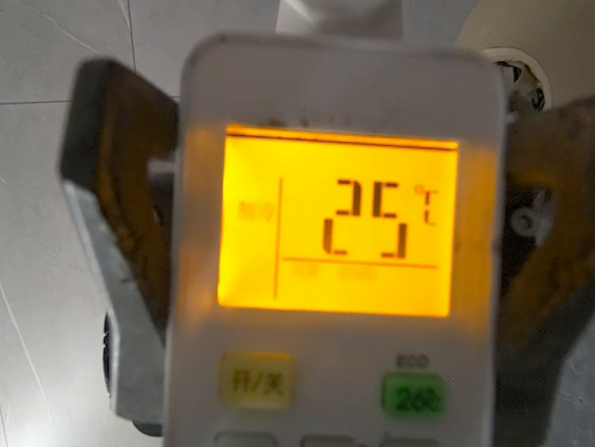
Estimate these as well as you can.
Of the screen at (338,222) and the spot at (97,446), the one sitting further away is the spot at (97,446).
The spot at (378,160) appears at a camera distance of 7.3 cm.
The z-distance from the camera to the spot at (153,14) is 60.1 cm.
Looking through the camera, the spot at (303,438) is about 7.0 cm away.
Given the spot at (436,215) and the spot at (210,21), the farther one from the lens is the spot at (210,21).
